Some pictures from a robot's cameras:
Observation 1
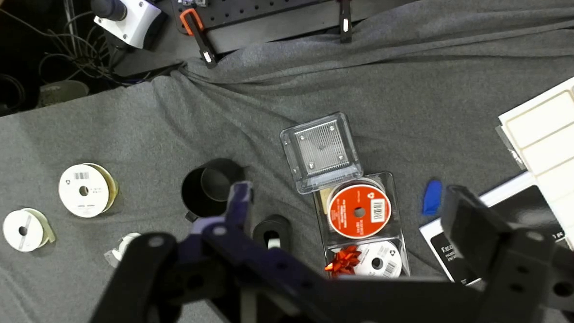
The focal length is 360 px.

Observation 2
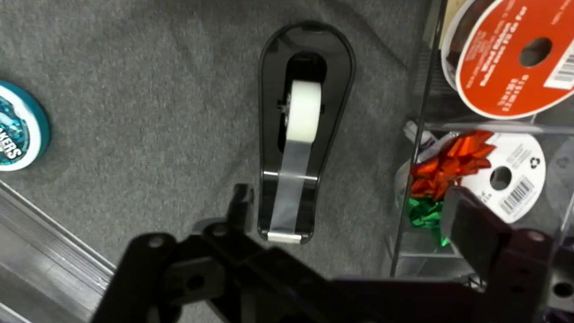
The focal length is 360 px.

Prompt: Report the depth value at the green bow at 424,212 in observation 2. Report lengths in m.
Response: roughly 0.291 meters

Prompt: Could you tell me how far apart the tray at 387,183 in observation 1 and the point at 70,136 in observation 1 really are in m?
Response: roughly 0.591 meters

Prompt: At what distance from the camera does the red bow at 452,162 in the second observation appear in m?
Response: roughly 0.244 meters

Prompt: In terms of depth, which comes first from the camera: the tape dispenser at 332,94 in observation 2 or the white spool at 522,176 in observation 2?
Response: the tape dispenser

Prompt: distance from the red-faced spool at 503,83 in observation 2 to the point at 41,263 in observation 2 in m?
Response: roughly 0.454 meters

